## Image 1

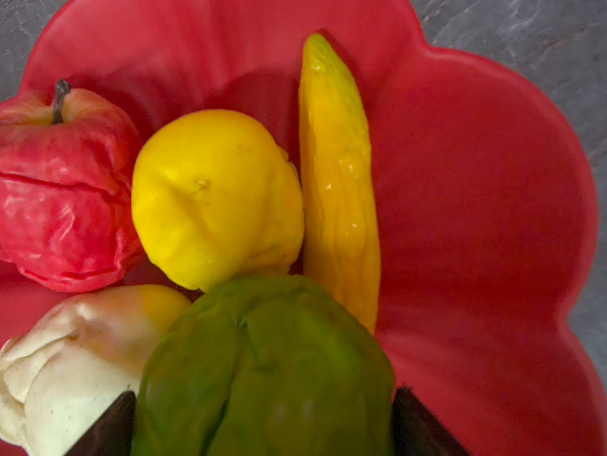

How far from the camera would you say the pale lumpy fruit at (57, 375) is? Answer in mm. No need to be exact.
roughly 103mm
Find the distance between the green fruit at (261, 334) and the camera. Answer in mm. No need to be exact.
roughly 80mm
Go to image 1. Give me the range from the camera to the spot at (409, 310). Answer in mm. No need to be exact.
roughly 148mm
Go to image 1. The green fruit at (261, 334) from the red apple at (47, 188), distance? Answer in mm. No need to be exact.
roughly 82mm
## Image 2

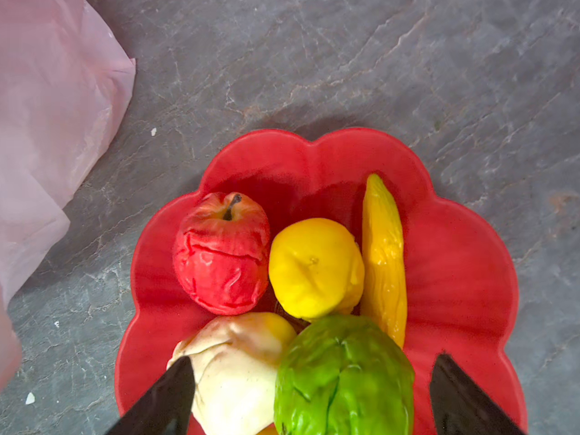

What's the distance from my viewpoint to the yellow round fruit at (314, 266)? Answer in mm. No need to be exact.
roughly 184mm
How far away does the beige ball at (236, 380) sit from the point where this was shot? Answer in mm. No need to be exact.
roughly 180mm
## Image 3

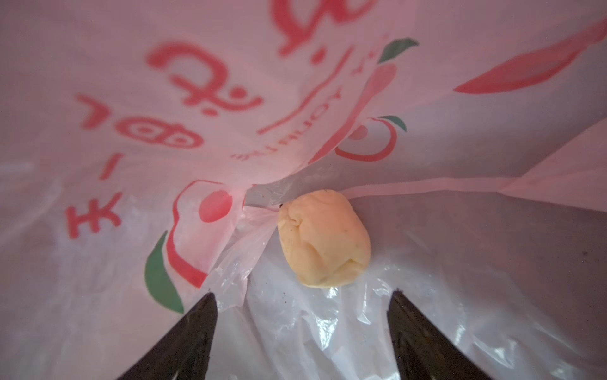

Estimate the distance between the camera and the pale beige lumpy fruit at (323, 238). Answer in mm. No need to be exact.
roughly 158mm
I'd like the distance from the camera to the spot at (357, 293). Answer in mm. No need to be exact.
roughly 174mm
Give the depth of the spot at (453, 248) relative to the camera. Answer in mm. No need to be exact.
roughly 149mm
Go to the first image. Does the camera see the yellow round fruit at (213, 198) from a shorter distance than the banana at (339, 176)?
yes
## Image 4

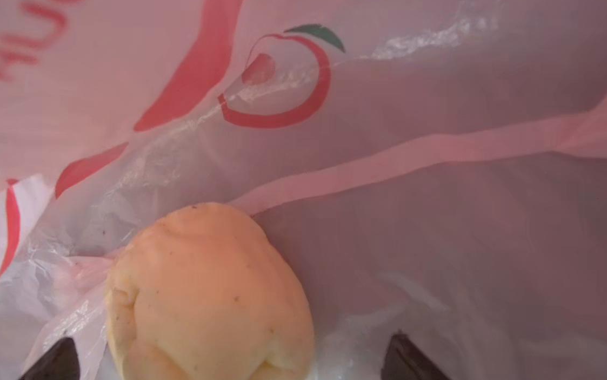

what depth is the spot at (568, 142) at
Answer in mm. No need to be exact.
roughly 130mm
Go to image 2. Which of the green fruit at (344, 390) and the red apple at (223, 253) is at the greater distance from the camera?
the red apple
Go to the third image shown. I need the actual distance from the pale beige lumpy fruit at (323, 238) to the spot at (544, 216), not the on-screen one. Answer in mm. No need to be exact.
roughly 137mm
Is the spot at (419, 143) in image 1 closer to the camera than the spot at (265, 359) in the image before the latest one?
yes
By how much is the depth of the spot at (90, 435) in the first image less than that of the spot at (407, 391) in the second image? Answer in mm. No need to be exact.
76mm
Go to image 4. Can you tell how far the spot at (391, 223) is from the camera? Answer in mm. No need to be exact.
roughly 145mm
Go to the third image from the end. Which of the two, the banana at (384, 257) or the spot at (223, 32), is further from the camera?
the spot at (223, 32)
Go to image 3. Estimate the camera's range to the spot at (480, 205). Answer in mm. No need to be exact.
roughly 147mm
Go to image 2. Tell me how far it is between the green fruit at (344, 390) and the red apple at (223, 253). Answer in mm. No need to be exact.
roughly 92mm
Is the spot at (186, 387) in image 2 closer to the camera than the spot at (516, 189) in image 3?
yes
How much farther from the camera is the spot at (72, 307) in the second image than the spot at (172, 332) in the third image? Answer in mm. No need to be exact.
220mm
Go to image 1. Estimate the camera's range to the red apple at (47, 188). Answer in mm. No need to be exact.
roughly 99mm
